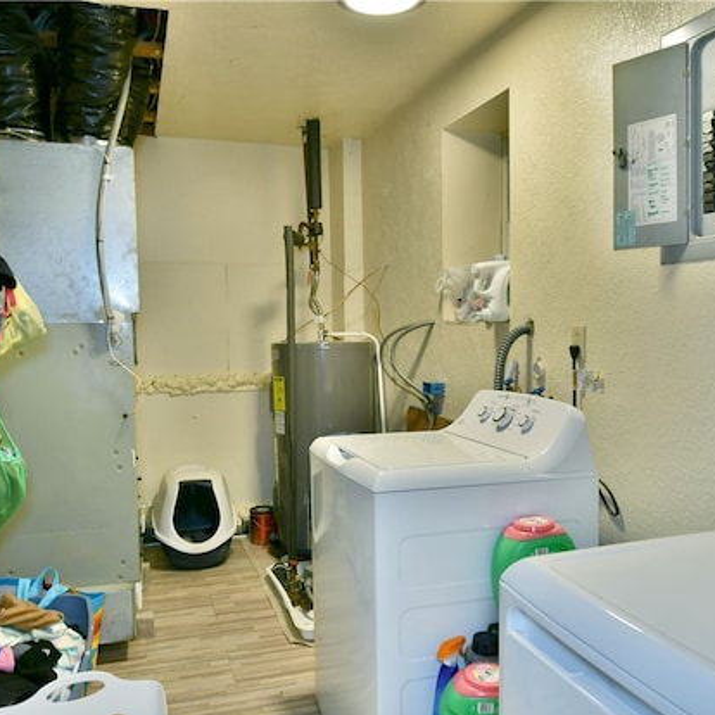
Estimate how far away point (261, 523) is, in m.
3.705
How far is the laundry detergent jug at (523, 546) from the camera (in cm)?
158.5
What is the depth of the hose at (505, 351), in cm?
226.6
